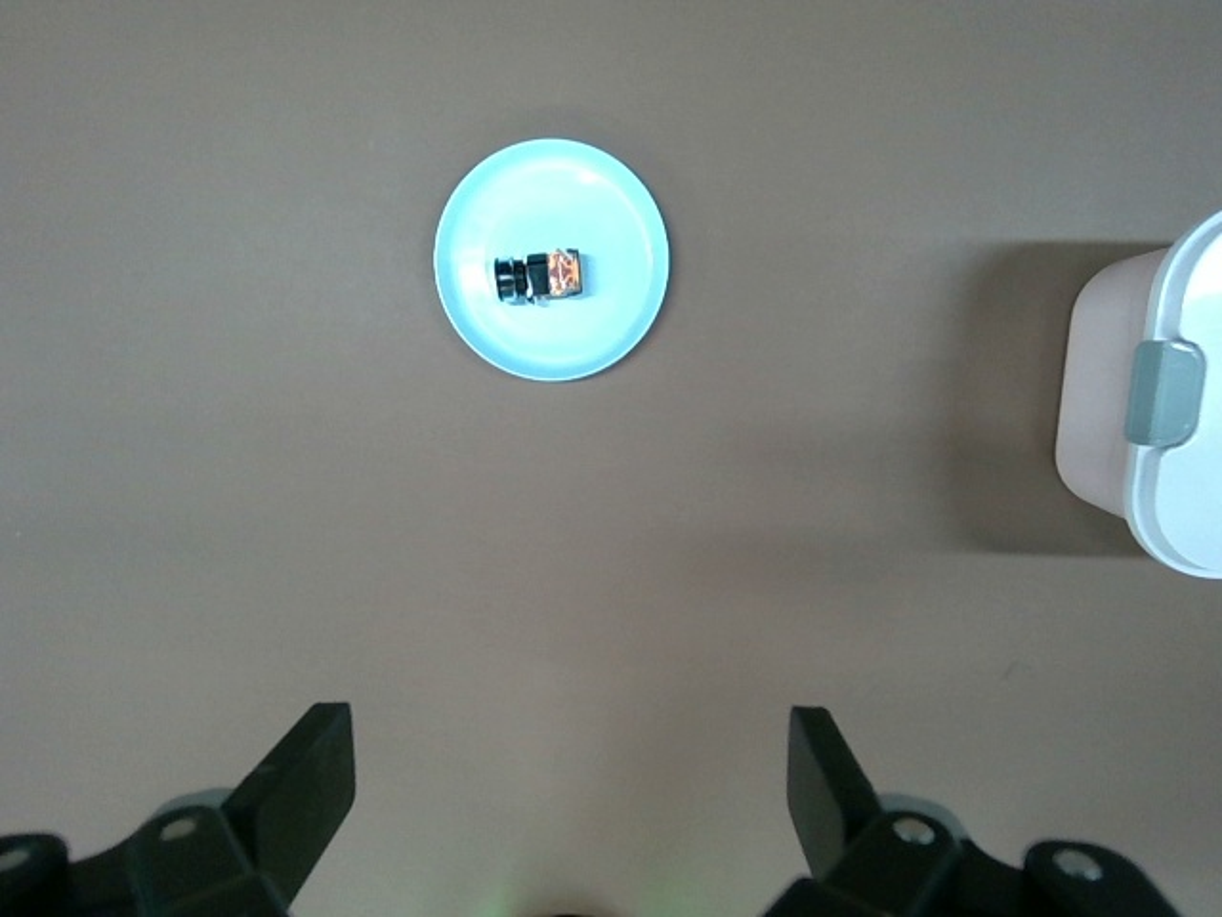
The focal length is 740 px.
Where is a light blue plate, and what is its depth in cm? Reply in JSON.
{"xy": [573, 203], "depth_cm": 58.4}
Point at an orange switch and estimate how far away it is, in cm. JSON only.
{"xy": [541, 276], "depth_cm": 57.8}
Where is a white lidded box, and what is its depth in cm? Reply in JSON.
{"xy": [1182, 476], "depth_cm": 46.1}
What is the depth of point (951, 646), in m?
0.65
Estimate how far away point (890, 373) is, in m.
0.61
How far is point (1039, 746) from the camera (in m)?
0.66
